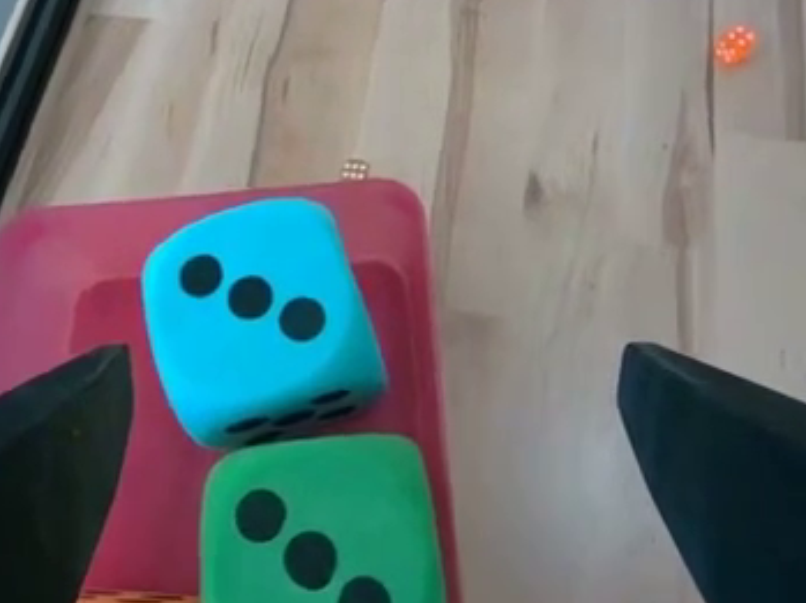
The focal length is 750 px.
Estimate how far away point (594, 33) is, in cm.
40.0
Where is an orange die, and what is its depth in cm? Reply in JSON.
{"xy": [735, 45], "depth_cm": 37.7}
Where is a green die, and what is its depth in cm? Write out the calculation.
Pixel: (319, 553)
Opposite edges: (202, 541), (437, 541)
Size in the image = 437 − 202 = 235 px
Actual size ≈ 7.7 cm
Distance = focal length × actual size / size in the image = 750 × 7.7 / 235 = 24.6 cm
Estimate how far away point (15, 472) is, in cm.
7.3
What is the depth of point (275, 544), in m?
0.24
